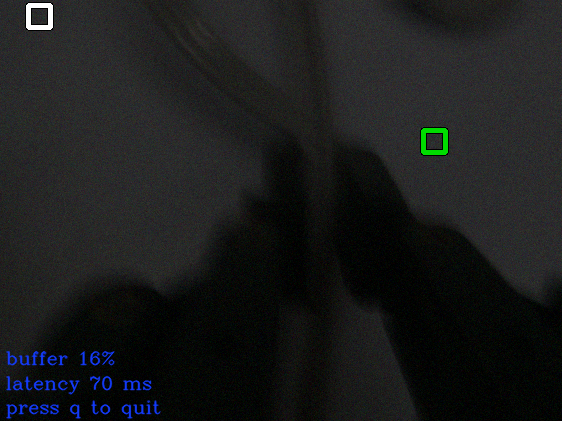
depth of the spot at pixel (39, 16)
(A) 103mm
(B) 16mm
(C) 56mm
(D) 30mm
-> A
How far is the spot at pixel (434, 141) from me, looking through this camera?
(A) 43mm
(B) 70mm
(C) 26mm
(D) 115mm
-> D
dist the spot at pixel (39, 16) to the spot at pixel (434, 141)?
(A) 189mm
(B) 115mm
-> B
